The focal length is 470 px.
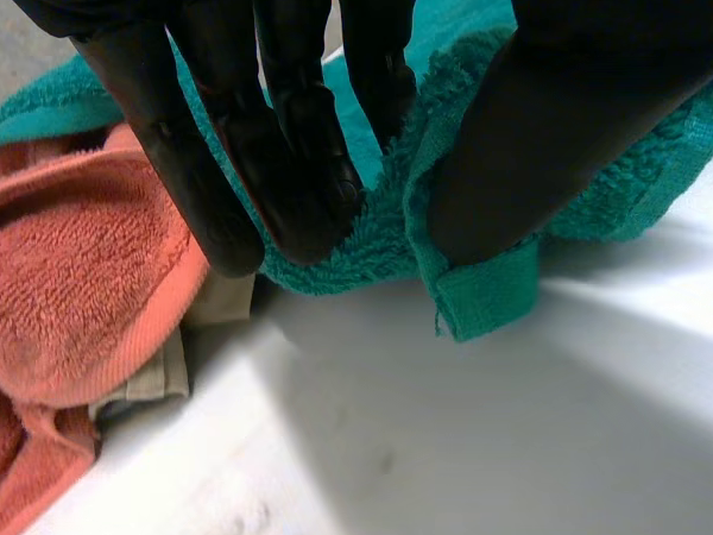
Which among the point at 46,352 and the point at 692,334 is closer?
the point at 692,334

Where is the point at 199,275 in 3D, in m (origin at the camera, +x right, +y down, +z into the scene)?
(-0.057, 0.003, 0.170)

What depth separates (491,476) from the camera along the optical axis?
0.102 metres

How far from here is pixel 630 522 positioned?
83mm

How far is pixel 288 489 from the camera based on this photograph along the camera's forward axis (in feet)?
0.432

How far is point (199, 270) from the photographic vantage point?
0.558 feet

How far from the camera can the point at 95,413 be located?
0.671ft

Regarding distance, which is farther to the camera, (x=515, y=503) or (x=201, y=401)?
(x=201, y=401)

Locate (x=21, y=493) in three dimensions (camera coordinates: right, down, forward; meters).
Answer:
(-0.145, 0.098, 0.201)

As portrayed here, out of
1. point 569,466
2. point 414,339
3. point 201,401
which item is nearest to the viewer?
point 569,466

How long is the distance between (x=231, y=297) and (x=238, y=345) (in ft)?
0.068

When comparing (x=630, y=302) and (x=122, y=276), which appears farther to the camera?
(x=122, y=276)

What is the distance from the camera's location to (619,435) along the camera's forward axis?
0.094 m

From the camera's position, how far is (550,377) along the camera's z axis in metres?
0.110

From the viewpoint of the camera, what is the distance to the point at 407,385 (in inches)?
5.28

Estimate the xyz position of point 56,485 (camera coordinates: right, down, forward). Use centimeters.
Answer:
(-13.1, 9.5, 20.2)

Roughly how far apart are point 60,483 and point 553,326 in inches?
8.38

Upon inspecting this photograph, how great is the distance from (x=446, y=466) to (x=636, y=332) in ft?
0.179

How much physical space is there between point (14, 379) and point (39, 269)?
1.51 inches

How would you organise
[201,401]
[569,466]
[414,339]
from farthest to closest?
[201,401]
[414,339]
[569,466]

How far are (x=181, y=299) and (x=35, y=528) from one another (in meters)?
0.123

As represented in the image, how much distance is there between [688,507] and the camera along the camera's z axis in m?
0.081
